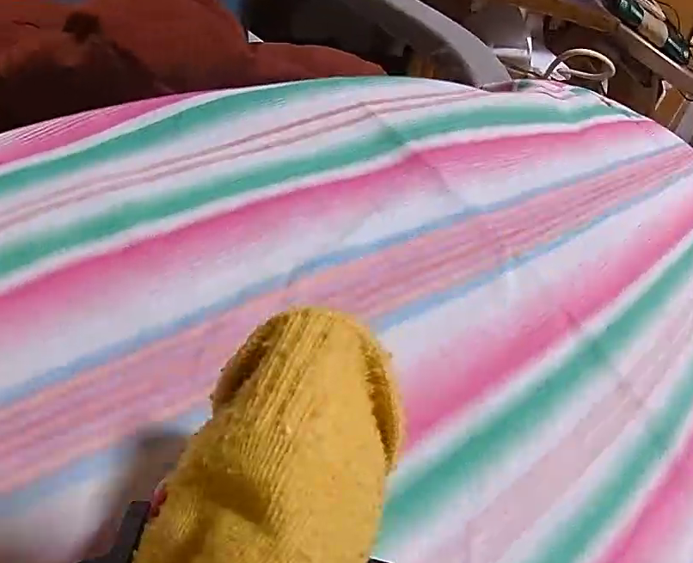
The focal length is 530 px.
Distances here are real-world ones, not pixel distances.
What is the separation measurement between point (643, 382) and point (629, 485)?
0.055 m

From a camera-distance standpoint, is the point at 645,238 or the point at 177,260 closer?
the point at 177,260

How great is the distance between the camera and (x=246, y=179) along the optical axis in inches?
8.24

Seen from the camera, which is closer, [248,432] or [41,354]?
[248,432]

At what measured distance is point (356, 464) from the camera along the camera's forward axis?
8.4 cm

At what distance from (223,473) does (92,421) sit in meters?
0.073

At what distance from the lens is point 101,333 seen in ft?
0.478

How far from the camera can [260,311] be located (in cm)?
16.7

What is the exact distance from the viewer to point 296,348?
8.7 cm

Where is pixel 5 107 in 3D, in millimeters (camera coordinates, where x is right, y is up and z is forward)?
(-239, 141, 318)

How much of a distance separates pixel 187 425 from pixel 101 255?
2.78 inches

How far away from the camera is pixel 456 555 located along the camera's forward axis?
13.1 cm

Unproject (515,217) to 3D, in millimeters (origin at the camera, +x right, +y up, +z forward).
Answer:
(83, 33, 248)

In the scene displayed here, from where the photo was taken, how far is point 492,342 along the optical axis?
188 millimetres

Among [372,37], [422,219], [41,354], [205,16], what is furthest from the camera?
[372,37]

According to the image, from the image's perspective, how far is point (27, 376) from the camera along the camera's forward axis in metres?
0.129

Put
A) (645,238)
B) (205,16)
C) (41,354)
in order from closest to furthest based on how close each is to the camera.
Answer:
(41,354)
(205,16)
(645,238)

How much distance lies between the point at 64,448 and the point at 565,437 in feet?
0.529

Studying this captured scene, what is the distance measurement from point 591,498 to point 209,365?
13.4cm

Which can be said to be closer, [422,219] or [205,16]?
[422,219]

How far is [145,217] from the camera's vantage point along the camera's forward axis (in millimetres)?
182

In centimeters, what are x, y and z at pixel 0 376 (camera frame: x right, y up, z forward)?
(-9.8, -2.5, 12.6)

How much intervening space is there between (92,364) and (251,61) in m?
0.188
